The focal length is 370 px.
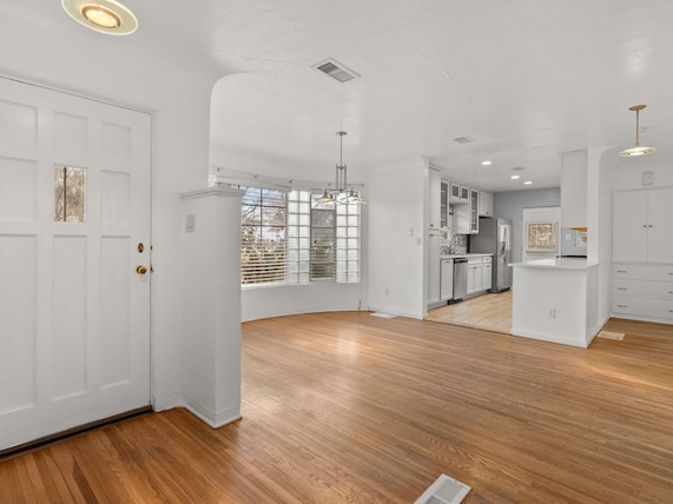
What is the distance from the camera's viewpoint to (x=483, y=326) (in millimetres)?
5420

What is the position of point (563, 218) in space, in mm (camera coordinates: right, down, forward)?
(3147, -466, 5221)

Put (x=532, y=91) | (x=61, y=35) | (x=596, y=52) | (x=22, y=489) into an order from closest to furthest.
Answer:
(x=22, y=489) → (x=61, y=35) → (x=596, y=52) → (x=532, y=91)

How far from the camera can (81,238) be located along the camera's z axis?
2289 mm

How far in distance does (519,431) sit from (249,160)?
470 centimetres

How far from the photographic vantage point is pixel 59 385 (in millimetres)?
2218

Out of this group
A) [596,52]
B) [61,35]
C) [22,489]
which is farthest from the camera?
[596,52]

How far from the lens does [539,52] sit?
2.57 metres

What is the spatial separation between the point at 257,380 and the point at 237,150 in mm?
3300

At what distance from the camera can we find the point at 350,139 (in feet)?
15.5

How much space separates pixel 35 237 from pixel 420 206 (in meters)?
4.91

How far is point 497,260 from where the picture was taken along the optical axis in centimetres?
889

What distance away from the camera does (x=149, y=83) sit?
8.32 ft

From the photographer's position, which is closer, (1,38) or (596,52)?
(1,38)

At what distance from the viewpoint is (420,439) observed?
2334mm

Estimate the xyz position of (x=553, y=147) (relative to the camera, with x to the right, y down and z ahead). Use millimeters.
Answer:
(2886, -1391, 5018)

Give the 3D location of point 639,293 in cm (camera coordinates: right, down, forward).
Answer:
(475, 66, 595)

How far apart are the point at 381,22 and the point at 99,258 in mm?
2300

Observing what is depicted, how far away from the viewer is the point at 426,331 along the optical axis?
16.9ft

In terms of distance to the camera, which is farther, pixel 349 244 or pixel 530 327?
pixel 349 244

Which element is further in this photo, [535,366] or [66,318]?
[535,366]

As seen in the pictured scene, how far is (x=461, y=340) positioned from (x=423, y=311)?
129 centimetres

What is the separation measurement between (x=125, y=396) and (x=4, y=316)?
891mm
